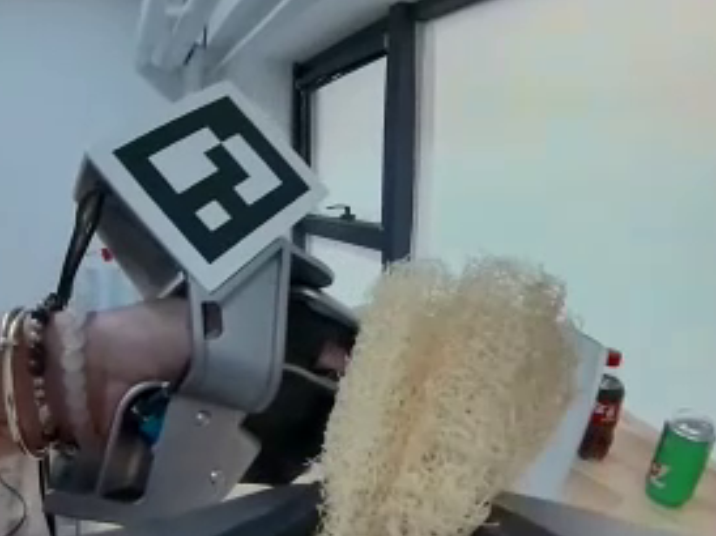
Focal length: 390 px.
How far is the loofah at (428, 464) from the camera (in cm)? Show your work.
True span ≈ 4.4 cm
Edges: (327, 430), (503, 489)
Apparent span = √((503 - 327)² + (489 - 430)²) = 186 px
Distance = focal length × true span / apparent span = 390 × 4.4 / 186 = 9.2 cm
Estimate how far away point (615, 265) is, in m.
0.878
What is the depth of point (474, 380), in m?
0.087
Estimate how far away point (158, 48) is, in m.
2.087
